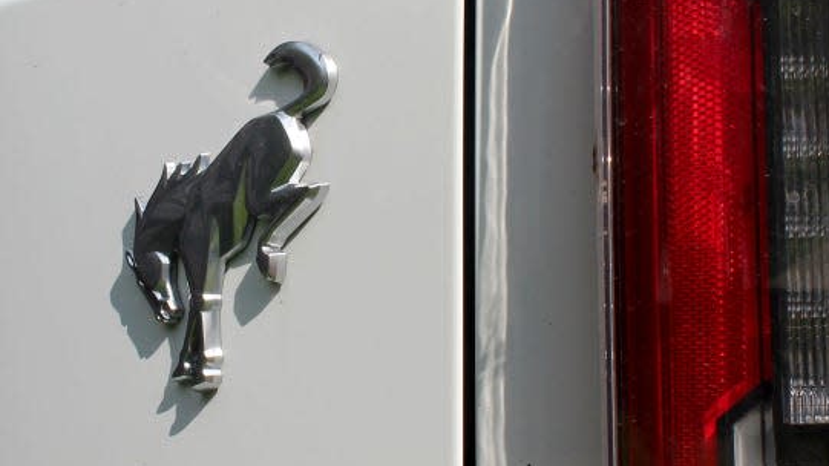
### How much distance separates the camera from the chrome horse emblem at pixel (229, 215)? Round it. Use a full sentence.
The camera is separated from the chrome horse emblem at pixel (229, 215) by 0.83 meters.

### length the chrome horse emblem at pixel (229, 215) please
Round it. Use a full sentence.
The maximum extent of the chrome horse emblem at pixel (229, 215) is roughly 0.13 meters.

